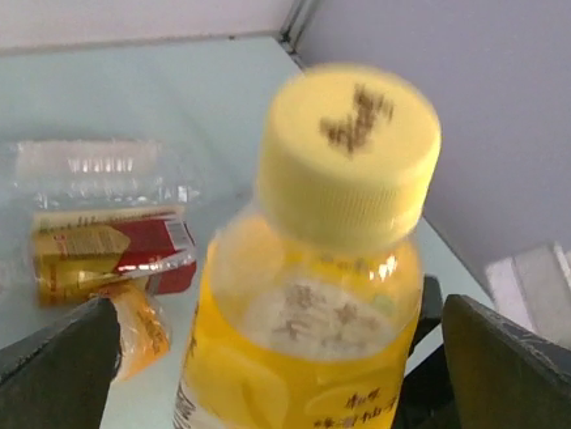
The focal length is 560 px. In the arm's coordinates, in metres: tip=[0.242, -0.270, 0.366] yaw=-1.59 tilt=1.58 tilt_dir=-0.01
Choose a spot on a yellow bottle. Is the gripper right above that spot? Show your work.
Yellow bottle: at (314, 270)
Going straight down, the gripper lands: below the picture
Offset right in the picture ≈ -0.008 m
Offset up in the picture ≈ -0.016 m (as if seen from straight overhead; perspective puts the point's pixel above the landing spot)
Picture right, in the arm's axes = (cos(yaw), sin(yaw)) = (cos(-1.59), sin(-1.59)) = (-0.019, -1.000)
Picture up, in the arm's axes = (-sin(yaw), cos(yaw)) = (1.000, -0.019)
Move = offset right × picture right + offset up × picture up = -0.008 × (-0.019, -1.000) + (-0.016) × (1.000, -0.019) = (-0.016, 0.008) m
Target = tip + move = (0.242, -0.270) + (-0.016, 0.008) = (0.226, -0.262) m
Distance to move = √((-0.016)² + 0.008²) = 0.018 m
Lined up (within 0.02 m)? 0.018 < 0.02, so yes
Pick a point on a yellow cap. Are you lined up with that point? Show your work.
Yellow cap: at (352, 139)
Going straight down, the gripper lands: below the picture
Offset right in the picture ≈ -0.017 m
Offset up in the picture ≈ -0.015 m (as if seen from straight overhead; perspective puts the point's pixel above the landing spot)
Picture right, in the arm's axes = (cos(yaw), sin(yaw)) = (cos(-1.59), sin(-1.59)) = (-0.019, -1.000)
Picture up, in the arm's axes = (-sin(yaw), cos(yaw)) = (1.000, -0.019)
Move = offset right × picture right + offset up × picture up = -0.017 × (-0.019, -1.000) + (-0.015) × (1.000, -0.019) = (-0.015, 0.017) m
Target = tip + move = (0.242, -0.270) + (-0.015, 0.017) = (0.227, -0.253) m
Distance to move = √((-0.015)² + 0.017²) = 0.023 m
Lined up (within 0.02 m)? 0.023 ≥ 0.02, so no
